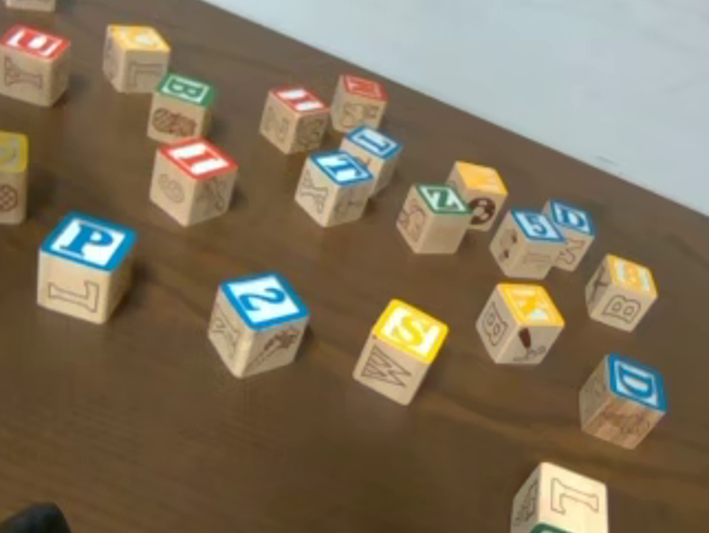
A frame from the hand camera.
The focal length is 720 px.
<question>Which side of the pale-sided cube at (560, 527), left or right from the camera's view, can a gripper come in from sideways with no risk of bumping the yellow-faced cube at (408, 335)?
A. right B. left</question>
<answer>A</answer>
<question>Quick one: tapping the yellow-faced cube at (408, 335) to move it farther from the pale-sided cube at (560, 527). right or left side, as seen in the image?
A. right B. left</question>
<answer>A</answer>
